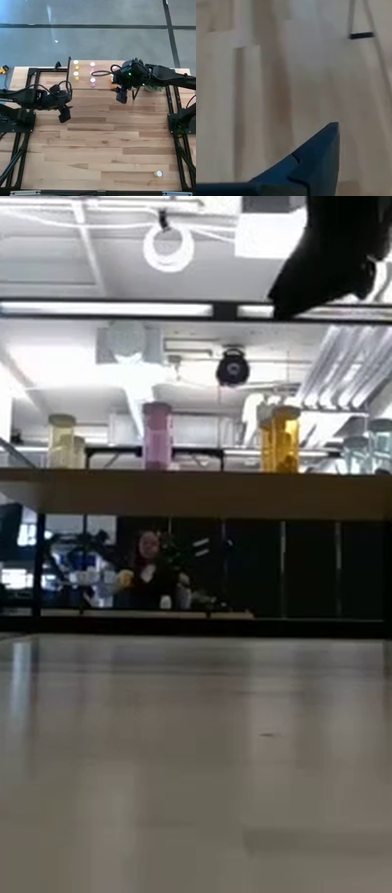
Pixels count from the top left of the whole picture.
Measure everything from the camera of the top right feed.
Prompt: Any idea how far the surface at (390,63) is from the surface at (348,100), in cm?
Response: 15.2 cm

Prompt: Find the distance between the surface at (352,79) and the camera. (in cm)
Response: 39.9 cm

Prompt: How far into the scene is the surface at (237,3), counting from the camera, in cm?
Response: 49.2 cm

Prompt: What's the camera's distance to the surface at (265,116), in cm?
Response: 39.8 cm

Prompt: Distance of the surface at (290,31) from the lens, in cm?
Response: 45.3 cm

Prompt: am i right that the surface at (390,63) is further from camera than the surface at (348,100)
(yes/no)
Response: No

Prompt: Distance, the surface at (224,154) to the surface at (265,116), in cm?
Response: 7.7 cm

